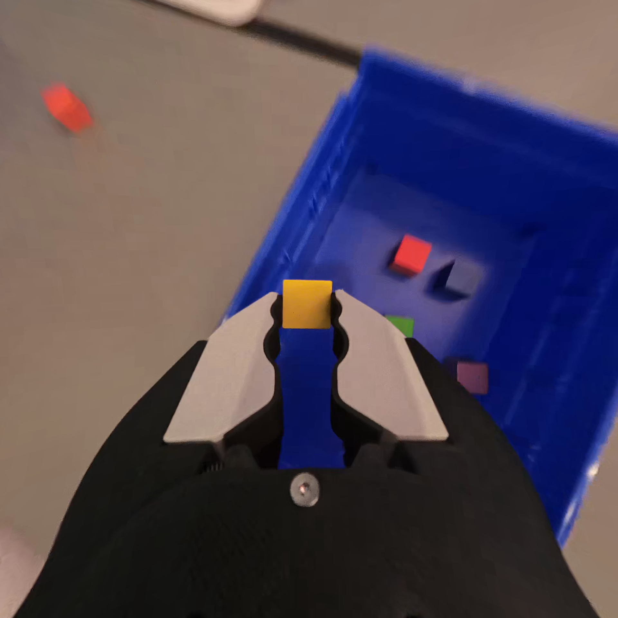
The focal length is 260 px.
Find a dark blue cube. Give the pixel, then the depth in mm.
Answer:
[463, 279], 221 mm

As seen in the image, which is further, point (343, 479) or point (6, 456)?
point (6, 456)

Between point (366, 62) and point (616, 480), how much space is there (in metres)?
0.389

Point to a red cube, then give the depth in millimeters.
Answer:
(410, 255), 225 millimeters

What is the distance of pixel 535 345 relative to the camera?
19.3 centimetres

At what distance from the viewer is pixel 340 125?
0.581ft

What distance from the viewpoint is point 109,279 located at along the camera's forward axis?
0.890 ft

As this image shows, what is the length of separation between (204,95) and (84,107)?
0.134 meters

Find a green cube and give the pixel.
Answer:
(401,326)

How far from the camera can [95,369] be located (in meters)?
0.263

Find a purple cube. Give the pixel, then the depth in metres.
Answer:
(472,377), 0.211 metres

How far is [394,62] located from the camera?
0.542 ft

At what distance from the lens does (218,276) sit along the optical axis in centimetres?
26.4

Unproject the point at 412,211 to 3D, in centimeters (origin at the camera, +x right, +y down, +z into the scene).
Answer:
(10.2, -9.6, 25.6)

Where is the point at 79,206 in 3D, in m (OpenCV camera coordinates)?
(-0.249, -0.111, 0.281)

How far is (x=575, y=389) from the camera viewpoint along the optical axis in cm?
15.6

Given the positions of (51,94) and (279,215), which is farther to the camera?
(51,94)

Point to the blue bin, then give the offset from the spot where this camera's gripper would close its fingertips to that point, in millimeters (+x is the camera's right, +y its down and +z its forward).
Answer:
(418, 110), offset (79, -136, 40)

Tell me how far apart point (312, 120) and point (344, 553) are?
334 millimetres

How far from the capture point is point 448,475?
5.6cm

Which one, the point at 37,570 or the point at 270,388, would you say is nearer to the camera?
the point at 270,388

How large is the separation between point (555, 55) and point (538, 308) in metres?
0.272

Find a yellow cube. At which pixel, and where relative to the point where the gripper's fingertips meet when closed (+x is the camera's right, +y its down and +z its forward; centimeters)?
(307, 304), offset (0.0, 0.4, -1.2)
